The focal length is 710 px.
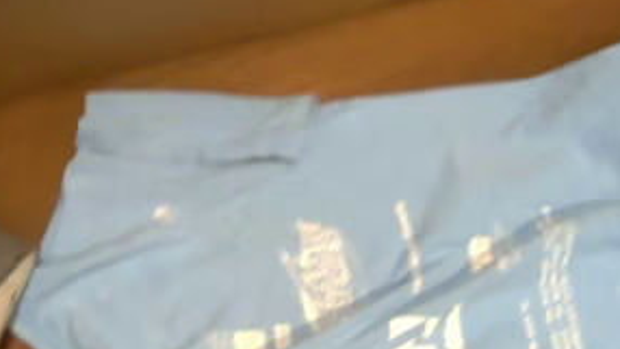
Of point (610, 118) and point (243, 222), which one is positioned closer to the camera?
point (243, 222)

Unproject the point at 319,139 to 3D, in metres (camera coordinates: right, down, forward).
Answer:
(0.007, -0.030, 0.643)

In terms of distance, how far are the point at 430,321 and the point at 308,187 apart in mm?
152

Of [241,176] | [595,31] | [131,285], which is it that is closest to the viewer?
[131,285]

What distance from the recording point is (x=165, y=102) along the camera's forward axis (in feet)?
2.130

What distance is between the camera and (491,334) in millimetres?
571

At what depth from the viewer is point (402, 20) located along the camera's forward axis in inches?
28.05

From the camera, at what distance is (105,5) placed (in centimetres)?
58.1

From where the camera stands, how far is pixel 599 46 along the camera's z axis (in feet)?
2.341

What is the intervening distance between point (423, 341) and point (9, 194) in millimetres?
374

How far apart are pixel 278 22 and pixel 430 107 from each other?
16.1 cm

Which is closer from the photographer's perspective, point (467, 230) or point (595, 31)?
point (467, 230)

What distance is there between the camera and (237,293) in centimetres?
56.9

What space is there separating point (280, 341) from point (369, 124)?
0.217m

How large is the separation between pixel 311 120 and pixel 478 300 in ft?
0.700

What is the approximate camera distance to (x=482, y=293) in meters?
0.586

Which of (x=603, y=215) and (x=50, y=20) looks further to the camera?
(x=603, y=215)

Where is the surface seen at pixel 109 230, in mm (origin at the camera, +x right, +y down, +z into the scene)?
(-172, 48, 587)

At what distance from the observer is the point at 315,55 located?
68.6cm

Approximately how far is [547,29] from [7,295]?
21.63 inches

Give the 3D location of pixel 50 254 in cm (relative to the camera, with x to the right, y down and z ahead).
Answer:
(-21.9, 6.7, 57.2)

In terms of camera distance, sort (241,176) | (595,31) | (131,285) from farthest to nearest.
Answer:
(595,31) > (241,176) > (131,285)

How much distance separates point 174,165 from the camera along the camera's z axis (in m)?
0.621
